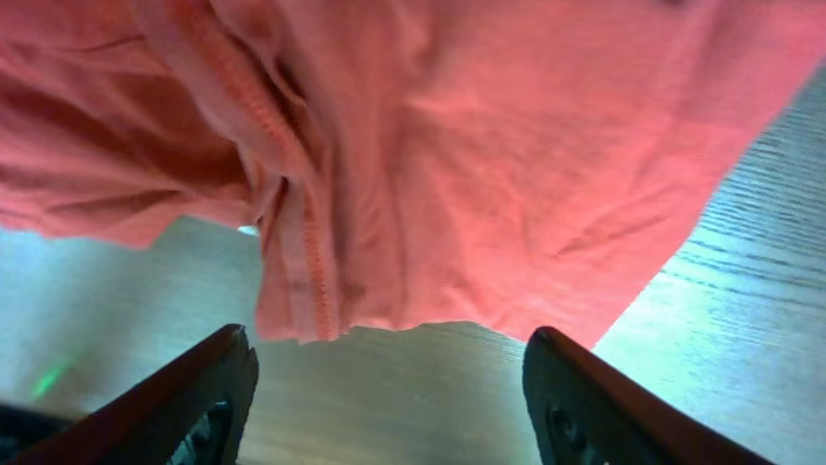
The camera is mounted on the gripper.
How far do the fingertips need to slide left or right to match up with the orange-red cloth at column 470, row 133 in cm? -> Right by 2.7 centimeters.
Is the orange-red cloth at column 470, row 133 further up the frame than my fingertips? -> Yes.
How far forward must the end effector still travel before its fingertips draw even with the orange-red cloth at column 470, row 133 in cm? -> Roughly 7.4 centimeters.
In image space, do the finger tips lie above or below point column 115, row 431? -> Above.
